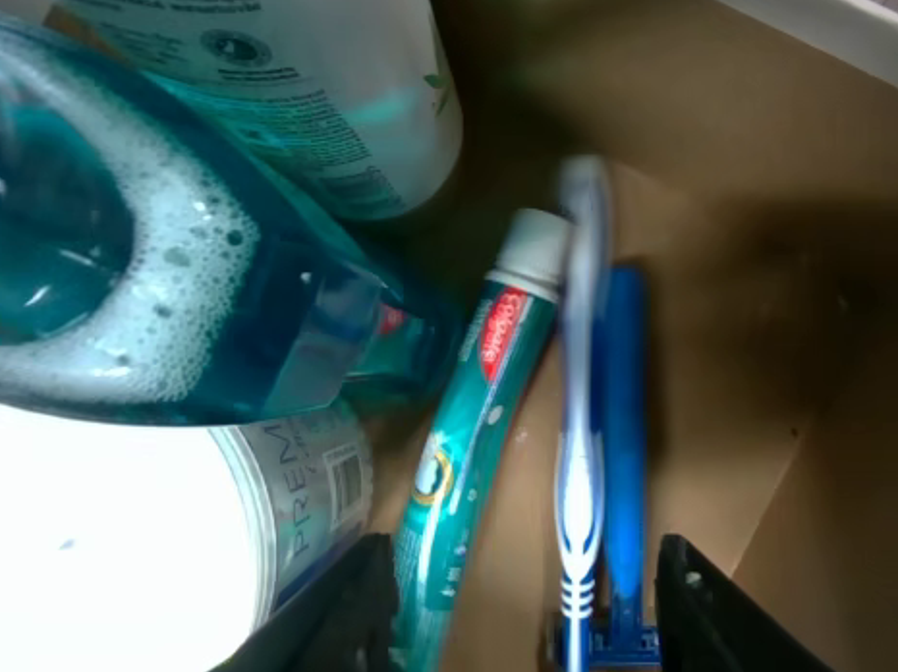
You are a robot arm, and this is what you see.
Distance from the claw tips to the toothbrush at pixel 586,180 is estimated at 120 mm.
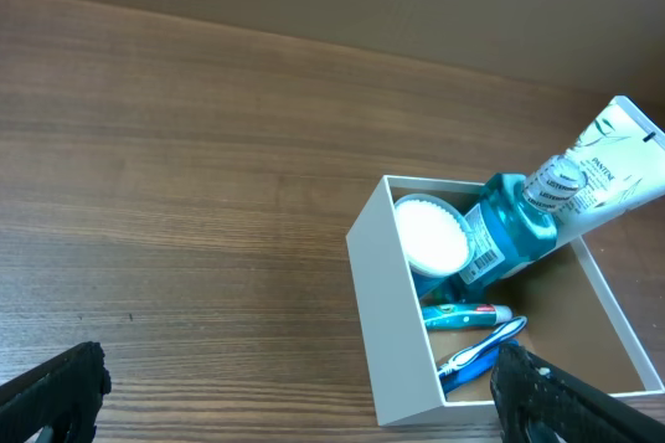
Distance from the claw tips to the toothpaste tube at pixel 635,164 is estimated at 321 mm.
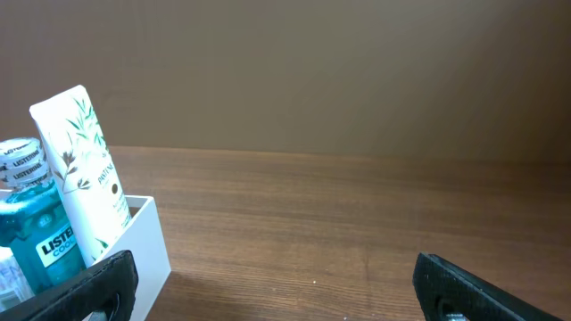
Distance from the claw tips to the teal bottle at pixel 37,232 is estimated at 235 mm.
